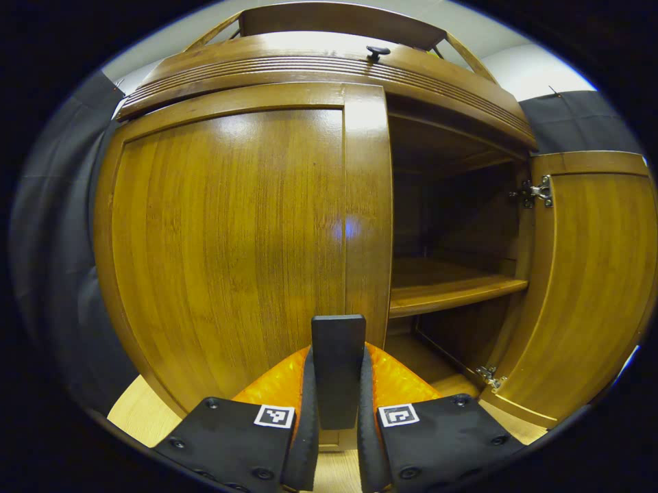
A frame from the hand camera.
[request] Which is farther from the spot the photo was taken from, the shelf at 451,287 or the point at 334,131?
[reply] The shelf at 451,287.
